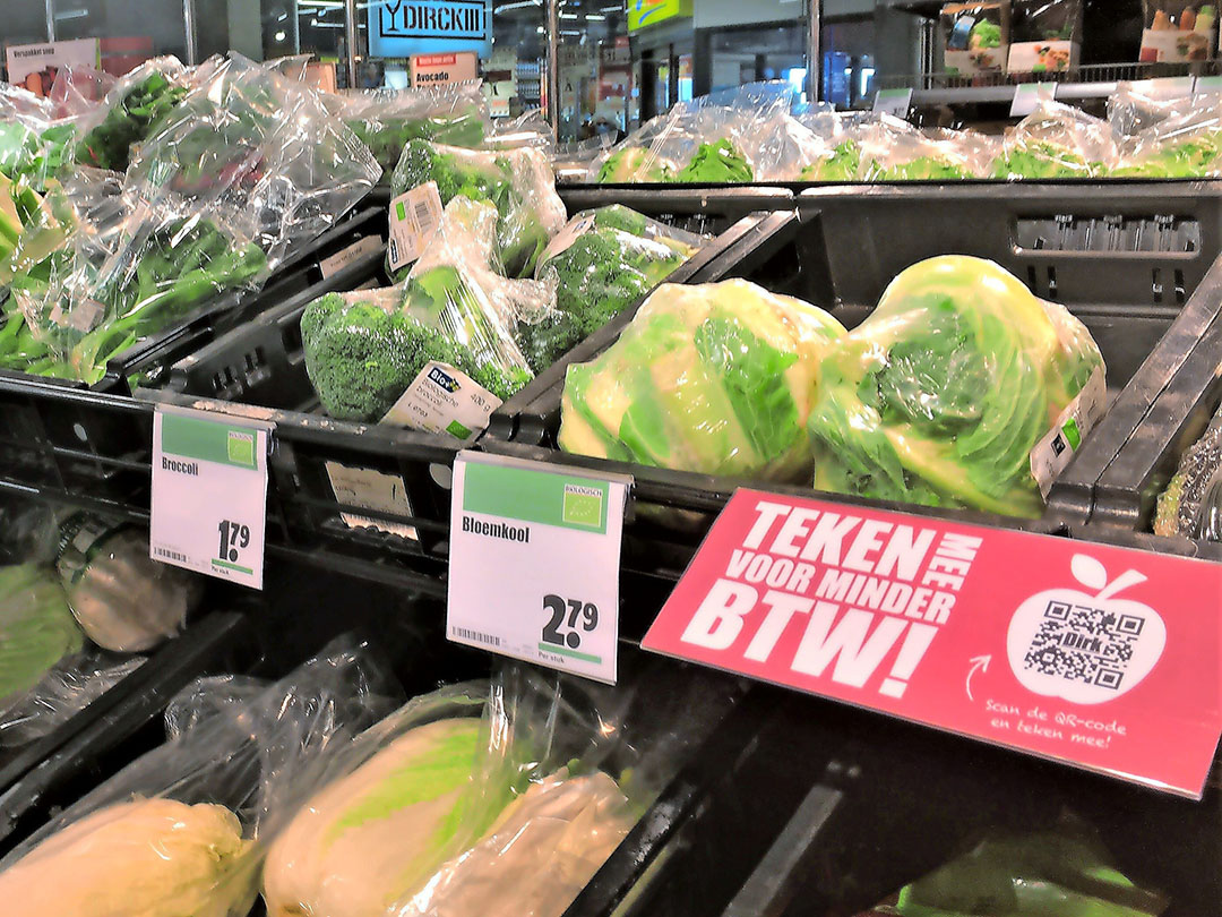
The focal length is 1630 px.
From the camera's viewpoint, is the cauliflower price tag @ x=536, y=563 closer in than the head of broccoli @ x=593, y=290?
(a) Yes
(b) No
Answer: a
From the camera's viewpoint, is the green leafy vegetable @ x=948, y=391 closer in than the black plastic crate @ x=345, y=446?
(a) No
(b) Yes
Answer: b
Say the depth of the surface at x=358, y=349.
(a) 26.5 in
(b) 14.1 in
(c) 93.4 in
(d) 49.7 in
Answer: d
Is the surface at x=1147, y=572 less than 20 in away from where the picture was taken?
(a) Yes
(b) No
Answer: b
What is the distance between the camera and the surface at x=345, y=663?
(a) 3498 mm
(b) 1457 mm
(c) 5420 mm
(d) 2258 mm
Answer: b
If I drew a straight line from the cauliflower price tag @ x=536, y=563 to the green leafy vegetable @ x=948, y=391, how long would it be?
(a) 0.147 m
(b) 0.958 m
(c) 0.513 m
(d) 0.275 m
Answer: d
